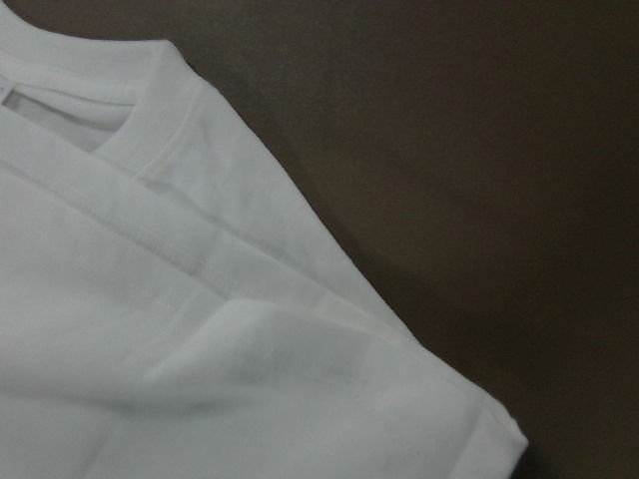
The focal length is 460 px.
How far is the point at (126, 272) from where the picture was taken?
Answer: I'd say 19.9 centimeters.
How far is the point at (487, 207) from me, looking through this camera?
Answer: Approximately 17.2 centimeters.
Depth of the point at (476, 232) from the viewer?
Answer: About 17.2 centimeters.
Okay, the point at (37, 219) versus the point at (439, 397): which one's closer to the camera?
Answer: The point at (439, 397), it seems.
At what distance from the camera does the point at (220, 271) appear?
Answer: Depth: 19.1 centimeters.
